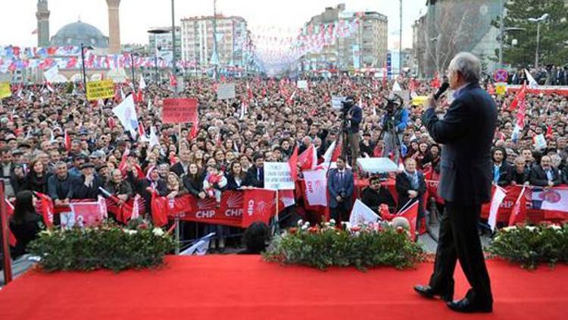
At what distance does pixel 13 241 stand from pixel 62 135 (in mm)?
10185

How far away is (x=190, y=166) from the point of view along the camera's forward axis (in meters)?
11.1

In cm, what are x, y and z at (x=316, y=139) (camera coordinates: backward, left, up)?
(-1574, -84, 53)

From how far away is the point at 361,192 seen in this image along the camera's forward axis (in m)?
11.4

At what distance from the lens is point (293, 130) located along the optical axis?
1883cm

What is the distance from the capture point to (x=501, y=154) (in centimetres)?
1121

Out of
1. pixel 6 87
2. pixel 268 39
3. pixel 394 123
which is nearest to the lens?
pixel 394 123

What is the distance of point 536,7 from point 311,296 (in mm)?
58384

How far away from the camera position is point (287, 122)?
66.3 feet

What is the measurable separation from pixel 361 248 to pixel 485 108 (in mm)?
1778

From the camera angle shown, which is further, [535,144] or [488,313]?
[535,144]

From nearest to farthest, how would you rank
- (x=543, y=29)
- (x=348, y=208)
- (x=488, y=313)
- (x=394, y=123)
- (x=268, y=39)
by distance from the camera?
1. (x=488, y=313)
2. (x=348, y=208)
3. (x=394, y=123)
4. (x=543, y=29)
5. (x=268, y=39)

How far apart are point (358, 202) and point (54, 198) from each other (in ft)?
15.5

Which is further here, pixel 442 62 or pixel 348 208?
pixel 442 62

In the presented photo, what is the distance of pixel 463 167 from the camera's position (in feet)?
13.2

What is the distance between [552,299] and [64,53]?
82.4 m

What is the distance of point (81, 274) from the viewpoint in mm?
5016

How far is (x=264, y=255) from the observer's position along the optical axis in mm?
5418

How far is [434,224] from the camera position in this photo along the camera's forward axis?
12102 mm

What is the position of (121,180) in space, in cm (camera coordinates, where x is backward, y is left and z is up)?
(-1027, 272, -34)

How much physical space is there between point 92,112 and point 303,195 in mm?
15814

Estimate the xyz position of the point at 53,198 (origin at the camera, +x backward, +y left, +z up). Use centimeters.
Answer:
(-949, 356, -59)

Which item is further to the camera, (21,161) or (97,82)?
(97,82)
